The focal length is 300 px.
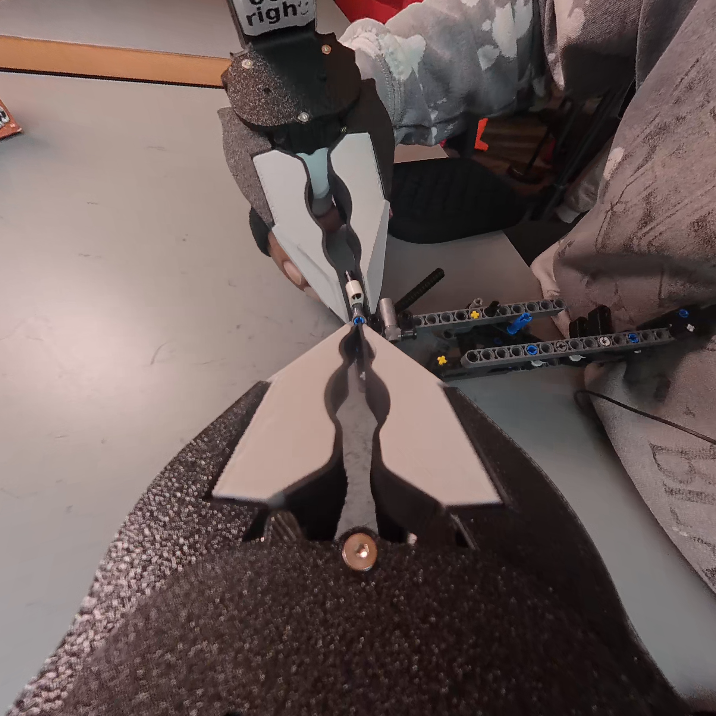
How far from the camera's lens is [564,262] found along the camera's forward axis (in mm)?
243

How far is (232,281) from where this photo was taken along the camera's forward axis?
0.241 meters

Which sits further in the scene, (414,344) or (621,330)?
(621,330)

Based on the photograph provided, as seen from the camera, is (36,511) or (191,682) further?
(36,511)

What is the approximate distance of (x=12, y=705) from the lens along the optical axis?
0.110 meters

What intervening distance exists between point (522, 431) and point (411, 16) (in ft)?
1.020

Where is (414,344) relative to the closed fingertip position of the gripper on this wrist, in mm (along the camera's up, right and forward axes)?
(-6, 33, 24)

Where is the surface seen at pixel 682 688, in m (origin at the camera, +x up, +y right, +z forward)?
(-0.147, 0.144, 0.134)

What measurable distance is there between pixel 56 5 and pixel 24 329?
0.661 meters

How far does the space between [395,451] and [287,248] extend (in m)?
0.127

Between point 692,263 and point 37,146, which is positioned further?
point 37,146

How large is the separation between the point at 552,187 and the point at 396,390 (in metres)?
0.744

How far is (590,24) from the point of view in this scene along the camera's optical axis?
0.677ft

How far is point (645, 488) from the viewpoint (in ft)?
0.556

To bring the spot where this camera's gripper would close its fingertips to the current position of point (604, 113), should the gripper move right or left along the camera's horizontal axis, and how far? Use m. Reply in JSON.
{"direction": "right", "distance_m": 0.417}

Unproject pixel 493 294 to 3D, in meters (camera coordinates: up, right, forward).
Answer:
(0.057, 0.120, 0.268)

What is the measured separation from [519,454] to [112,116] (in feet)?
1.809

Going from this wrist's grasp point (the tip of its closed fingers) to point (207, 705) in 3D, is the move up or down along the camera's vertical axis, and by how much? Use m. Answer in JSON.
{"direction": "down", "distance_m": 0.057}

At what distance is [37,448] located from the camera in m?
0.159

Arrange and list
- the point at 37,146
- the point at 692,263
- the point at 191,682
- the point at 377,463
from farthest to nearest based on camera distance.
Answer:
the point at 37,146, the point at 692,263, the point at 377,463, the point at 191,682

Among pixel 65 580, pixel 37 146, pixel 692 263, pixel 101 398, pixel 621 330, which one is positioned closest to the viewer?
pixel 65 580

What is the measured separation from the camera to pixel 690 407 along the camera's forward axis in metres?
0.163

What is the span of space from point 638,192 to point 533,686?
0.236 metres

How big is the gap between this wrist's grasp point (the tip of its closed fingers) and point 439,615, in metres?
0.121

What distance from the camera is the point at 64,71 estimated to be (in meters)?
0.409

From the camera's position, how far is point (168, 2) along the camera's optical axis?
1.881 ft

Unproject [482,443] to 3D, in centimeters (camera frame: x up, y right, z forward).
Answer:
(-2.2, 3.2, 7.7)
